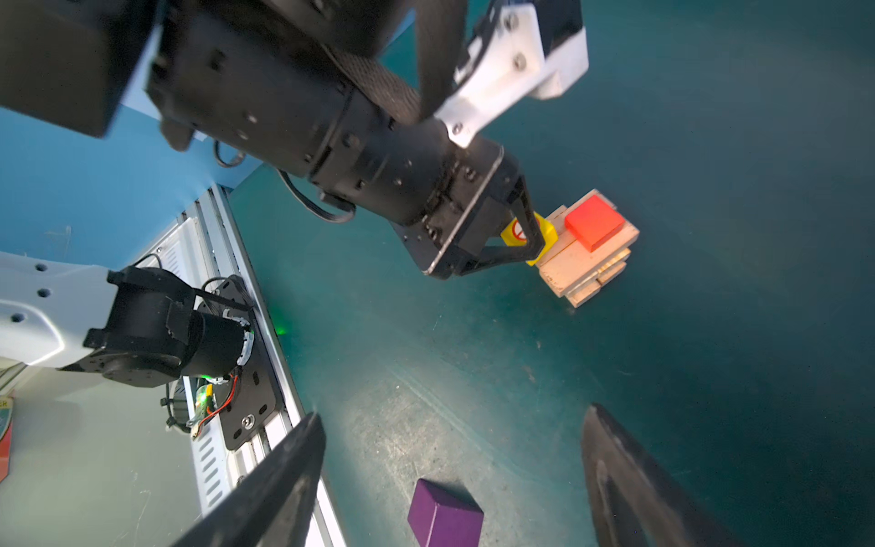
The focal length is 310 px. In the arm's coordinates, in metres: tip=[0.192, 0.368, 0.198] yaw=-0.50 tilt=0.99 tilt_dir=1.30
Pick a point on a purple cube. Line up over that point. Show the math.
Purple cube: at (445, 521)
Spot straight below the gripper: (510, 422)
Gap right in the picture ~ -0.051 m
Gap up in the picture ~ -0.057 m
Picture right, in the arm's axes = (cos(yaw), sin(yaw)) = (cos(-0.50), sin(-0.50)) = (0.878, -0.479)
Picture up, in the arm's axes = (-sin(yaw), cos(yaw)) = (0.479, 0.878)
Move = gap right * picture right + gap up * picture up = -0.051 * (0.878, -0.479) + (-0.057) * (0.479, 0.878) = (-0.072, -0.026) m
Goal = tip + move = (0.192, 0.368) + (-0.072, -0.026) = (0.120, 0.342) m
Distance to move = sqrt((-0.072)**2 + (-0.026)**2) = 0.077 m
Lined up before the move (within 0.02 m)? 0.077 >= 0.02, so no
